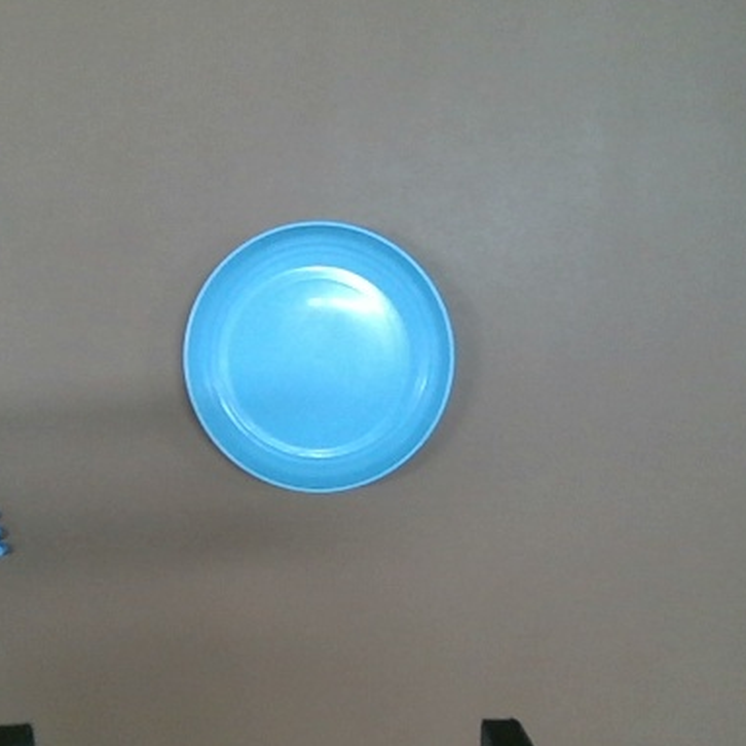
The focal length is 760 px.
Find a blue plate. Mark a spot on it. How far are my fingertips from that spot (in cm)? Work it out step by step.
Where the fingertips would meet: at (259, 731), depth ≈ 16.4 cm
Blue plate: at (318, 357), depth ≈ 56.9 cm
Ahead = object depth - fingertip depth = 56.9 - 16.4 = 40.5 cm
Right of the fingertips ≈ 1.7 cm
Down from the fingertips ≈ -13.5 cm
Straight-line distance = √(ahead² + right² + down²) = √(40.5² + 1.7² + (-13.5)²) = 42.7 cm
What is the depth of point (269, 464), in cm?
57.7
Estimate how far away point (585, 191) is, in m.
0.542
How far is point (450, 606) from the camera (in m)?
0.610
